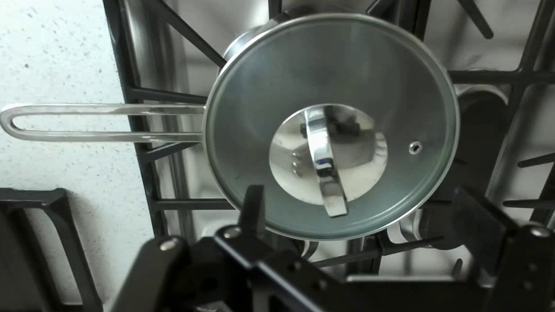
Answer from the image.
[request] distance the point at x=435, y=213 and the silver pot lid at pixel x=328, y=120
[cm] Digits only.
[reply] 31.0
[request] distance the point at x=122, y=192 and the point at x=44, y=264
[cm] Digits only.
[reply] 17.2
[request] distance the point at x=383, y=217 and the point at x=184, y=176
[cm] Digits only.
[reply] 26.4
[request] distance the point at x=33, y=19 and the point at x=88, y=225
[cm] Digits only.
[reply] 25.4
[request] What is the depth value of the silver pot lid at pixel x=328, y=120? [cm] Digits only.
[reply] 21.9
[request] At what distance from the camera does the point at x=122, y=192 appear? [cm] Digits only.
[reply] 44.8
